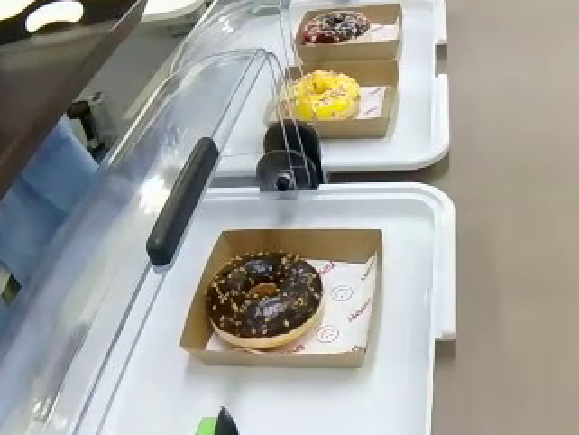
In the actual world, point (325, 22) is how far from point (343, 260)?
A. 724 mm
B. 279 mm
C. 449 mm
C
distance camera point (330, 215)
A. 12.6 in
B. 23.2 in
B
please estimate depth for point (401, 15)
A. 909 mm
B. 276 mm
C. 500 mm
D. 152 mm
A
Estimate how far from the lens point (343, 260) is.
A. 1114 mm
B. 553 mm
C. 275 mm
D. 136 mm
B
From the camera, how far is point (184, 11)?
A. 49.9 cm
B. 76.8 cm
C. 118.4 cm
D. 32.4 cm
C
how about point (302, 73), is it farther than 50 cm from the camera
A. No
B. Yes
B
